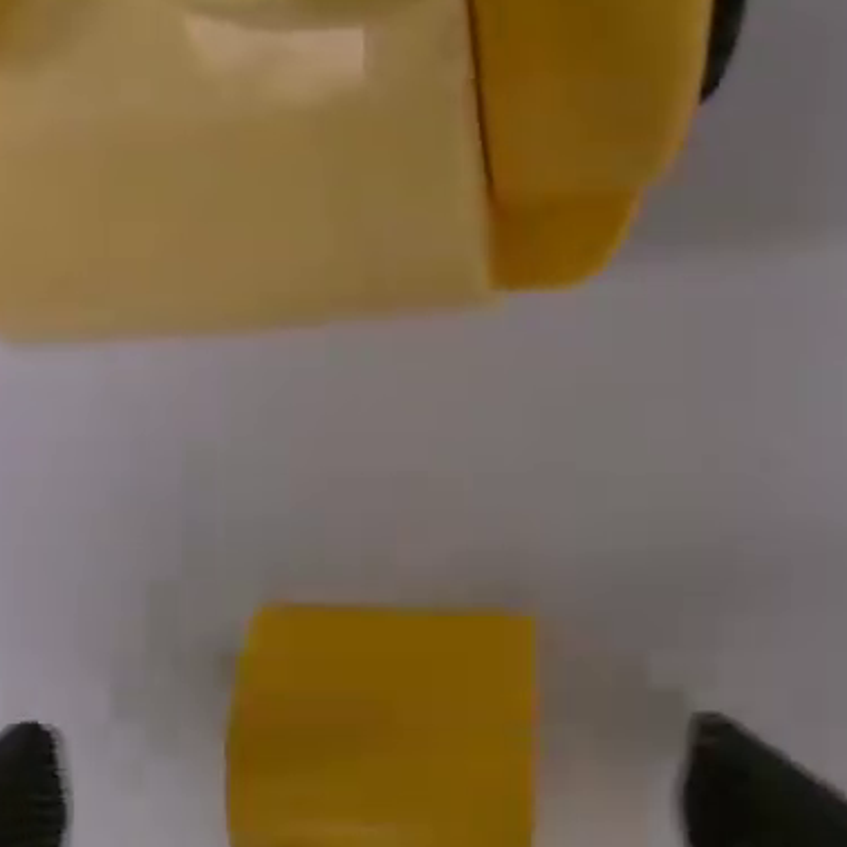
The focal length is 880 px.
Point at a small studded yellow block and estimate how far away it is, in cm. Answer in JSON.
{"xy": [384, 720], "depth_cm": 8.3}
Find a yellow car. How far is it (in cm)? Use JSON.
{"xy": [184, 191], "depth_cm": 4.3}
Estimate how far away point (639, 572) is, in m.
0.09
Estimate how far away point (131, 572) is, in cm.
10.3
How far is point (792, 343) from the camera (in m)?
0.08
